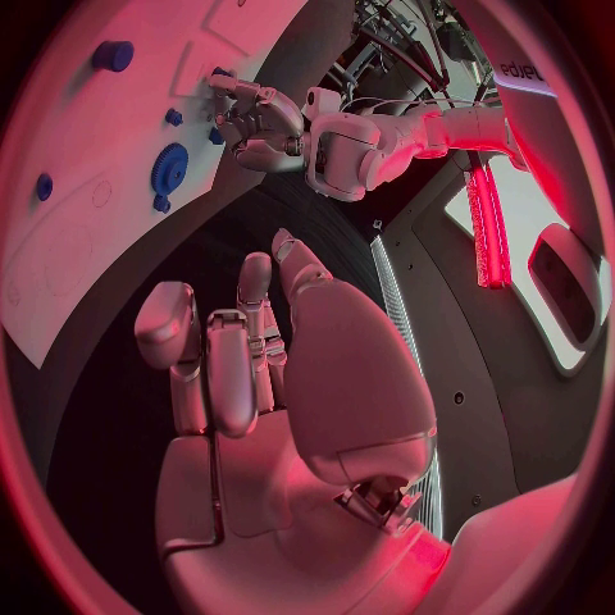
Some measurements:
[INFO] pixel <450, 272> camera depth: 139 centimeters
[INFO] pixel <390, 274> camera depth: 219 centimeters
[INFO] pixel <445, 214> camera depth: 163 centimeters
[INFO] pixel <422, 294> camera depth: 163 centimeters
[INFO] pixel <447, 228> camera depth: 155 centimeters
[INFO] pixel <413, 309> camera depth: 167 centimeters
